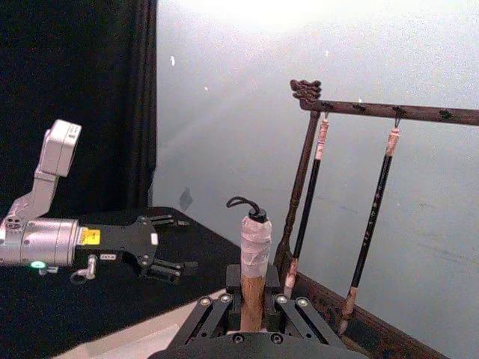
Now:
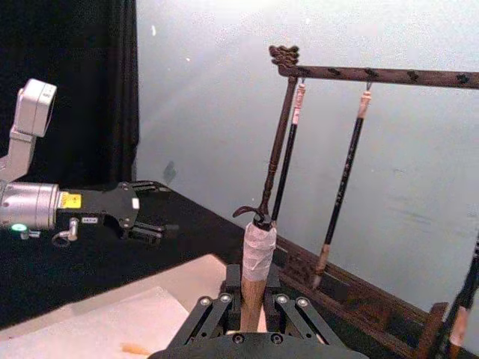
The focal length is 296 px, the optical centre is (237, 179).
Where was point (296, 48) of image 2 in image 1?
[318, 83]
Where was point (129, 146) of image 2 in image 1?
[146, 171]
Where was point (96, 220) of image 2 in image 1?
[114, 256]
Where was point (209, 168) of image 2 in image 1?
[226, 196]
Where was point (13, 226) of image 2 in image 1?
[33, 264]
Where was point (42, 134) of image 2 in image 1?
[65, 175]
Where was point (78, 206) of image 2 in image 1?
[97, 242]
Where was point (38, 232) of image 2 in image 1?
[56, 268]
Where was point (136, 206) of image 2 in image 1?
[155, 242]
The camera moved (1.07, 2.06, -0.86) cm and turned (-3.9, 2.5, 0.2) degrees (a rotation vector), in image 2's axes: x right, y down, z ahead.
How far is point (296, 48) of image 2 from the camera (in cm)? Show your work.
Match in image 1: (318, 83)
Lens distortion: small
Corrected for the turn = (318, 83) rotated by (3.9, -2.5, -0.2) degrees = (306, 61)
Parallax in y = 61 - 48 = 13 px
Pixels from centre = 61 - 179 = -118 px
Depth = (focal length · move down - pixels from centre · move ahead) / parallax = (296 · 2.06 - (-118) · (-0.86)) / 13 = (609.76 - 101.48) / 13 = 508.28 / 13 = 39.1 cm
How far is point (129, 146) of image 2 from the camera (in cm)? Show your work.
Match in image 1: (146, 171)
Lens distortion: small
Corrected for the turn = (146, 171) rotated by (3.9, -2.5, -0.2) degrees = (131, 151)
Parallax in y = 151 - 146 = 5 px, too small to triangulate
Depth ≈ 99.3 cm
